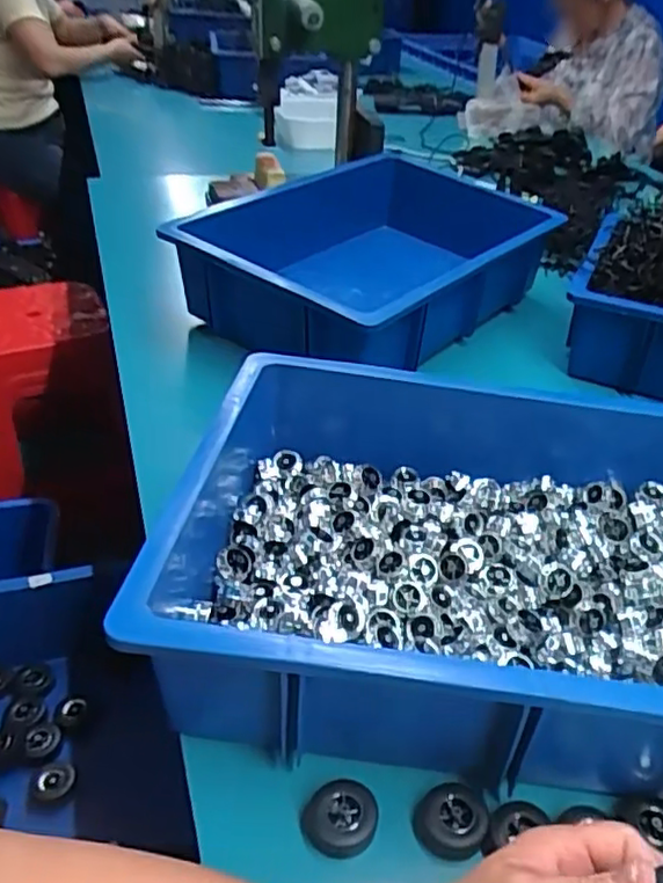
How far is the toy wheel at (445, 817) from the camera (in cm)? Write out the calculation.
Edges: (450, 782), (450, 861)
Physical size ≈ 4.4 cm
Apparent size = 861 - 782 = 79 px
Focal length ≈ 710 px
Distance from the camera = focal length × physical size / apparent size = 710 × 4.4 / 79 = 39.5 cm
